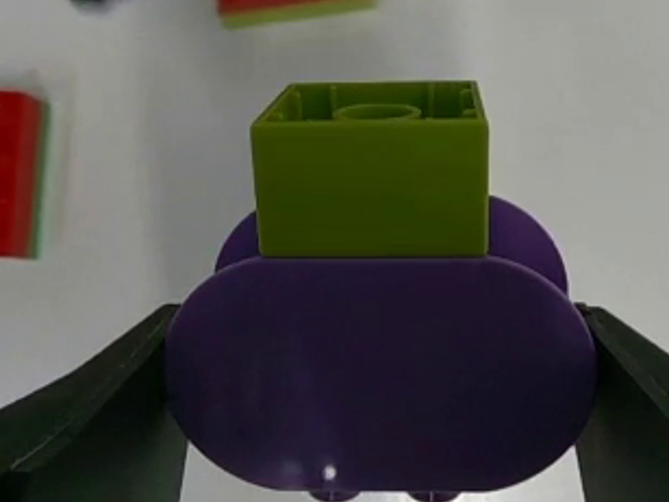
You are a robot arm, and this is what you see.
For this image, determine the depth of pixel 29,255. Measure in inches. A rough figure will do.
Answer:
about 14 inches
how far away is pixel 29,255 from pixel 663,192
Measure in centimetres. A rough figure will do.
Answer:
about 26 centimetres
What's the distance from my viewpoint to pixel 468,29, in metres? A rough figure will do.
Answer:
about 0.35 metres
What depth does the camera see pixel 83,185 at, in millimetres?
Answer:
about 355 millimetres
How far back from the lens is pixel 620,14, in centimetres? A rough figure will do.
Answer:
about 35 centimetres
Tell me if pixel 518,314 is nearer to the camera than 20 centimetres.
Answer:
yes
